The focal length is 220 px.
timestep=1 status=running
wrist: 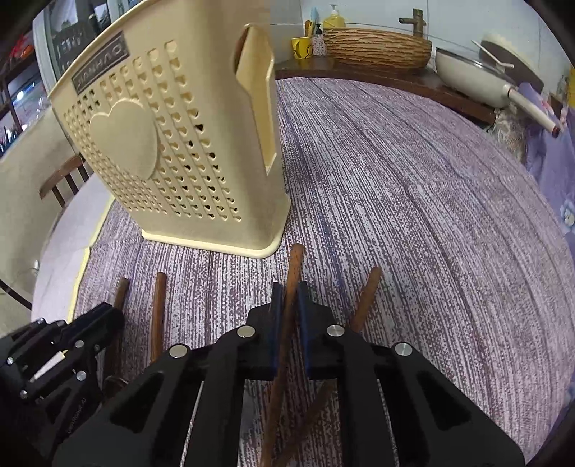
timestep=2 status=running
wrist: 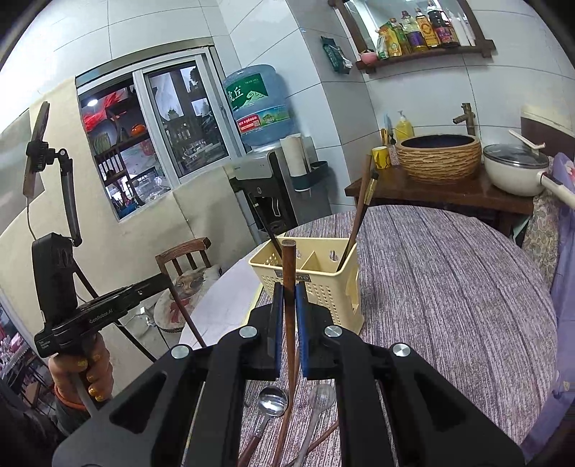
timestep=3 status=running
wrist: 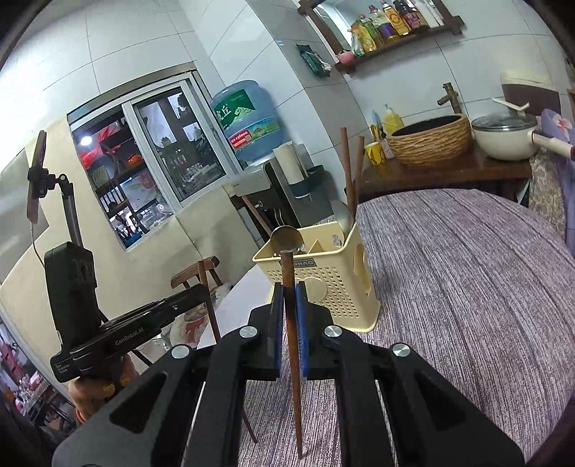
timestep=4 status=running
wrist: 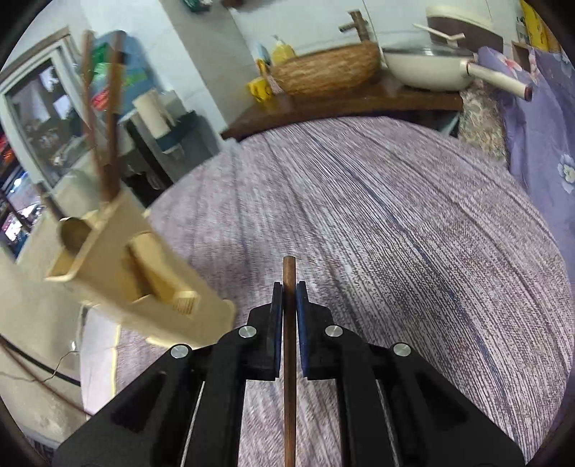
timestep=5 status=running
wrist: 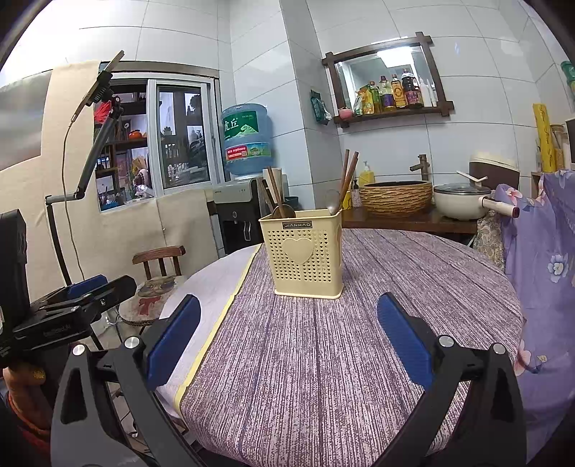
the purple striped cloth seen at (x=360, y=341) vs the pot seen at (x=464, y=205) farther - The pot
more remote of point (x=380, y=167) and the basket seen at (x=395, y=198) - Point (x=380, y=167)
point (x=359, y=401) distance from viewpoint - 170 mm
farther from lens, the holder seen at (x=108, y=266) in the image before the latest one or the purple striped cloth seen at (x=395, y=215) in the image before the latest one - The purple striped cloth
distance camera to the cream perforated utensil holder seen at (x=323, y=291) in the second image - 252 mm
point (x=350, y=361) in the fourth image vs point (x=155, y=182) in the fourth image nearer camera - Point (x=350, y=361) in the fourth image
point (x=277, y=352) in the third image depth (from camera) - 70 mm
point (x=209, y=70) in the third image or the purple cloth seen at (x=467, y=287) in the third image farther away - Point (x=209, y=70) in the third image
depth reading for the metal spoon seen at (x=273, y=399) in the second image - 231 mm
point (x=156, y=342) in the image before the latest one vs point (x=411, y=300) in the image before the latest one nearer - Point (x=411, y=300) in the image before the latest one
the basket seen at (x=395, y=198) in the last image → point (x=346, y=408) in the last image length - 847 mm
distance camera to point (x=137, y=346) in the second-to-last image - 213 mm
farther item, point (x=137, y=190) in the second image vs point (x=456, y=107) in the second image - Point (x=137, y=190) in the second image
